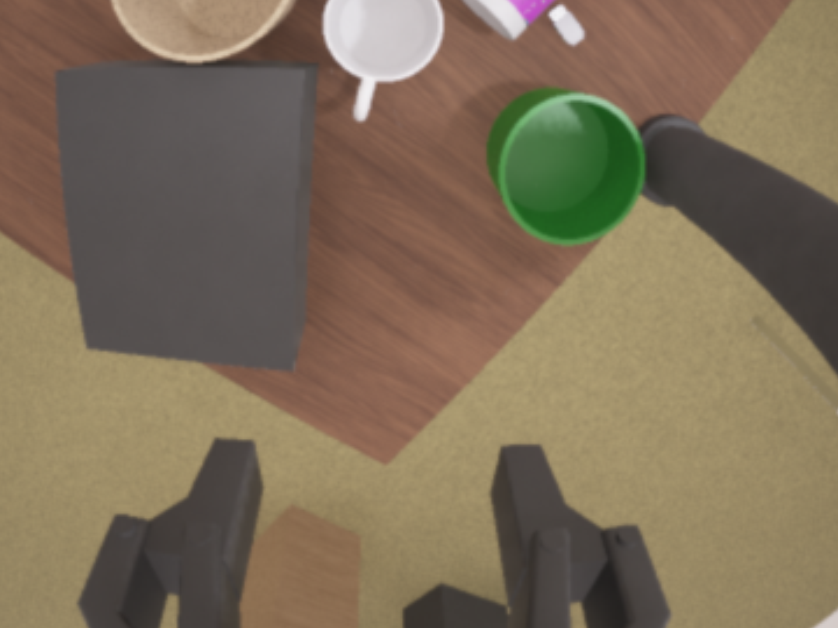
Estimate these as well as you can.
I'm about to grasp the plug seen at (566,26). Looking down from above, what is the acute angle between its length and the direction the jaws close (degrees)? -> 48°.
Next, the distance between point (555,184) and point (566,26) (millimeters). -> 147 mm.
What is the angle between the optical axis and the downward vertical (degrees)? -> 29°.
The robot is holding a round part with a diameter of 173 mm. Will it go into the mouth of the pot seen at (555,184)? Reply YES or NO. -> NO.
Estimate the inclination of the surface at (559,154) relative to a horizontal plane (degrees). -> 0°.
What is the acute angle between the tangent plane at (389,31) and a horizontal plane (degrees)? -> 0°.
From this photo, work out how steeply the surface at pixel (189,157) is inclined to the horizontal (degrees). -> 0°.
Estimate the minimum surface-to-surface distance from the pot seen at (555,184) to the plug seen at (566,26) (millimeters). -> 41 mm.
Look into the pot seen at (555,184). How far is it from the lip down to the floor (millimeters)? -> 68 mm.
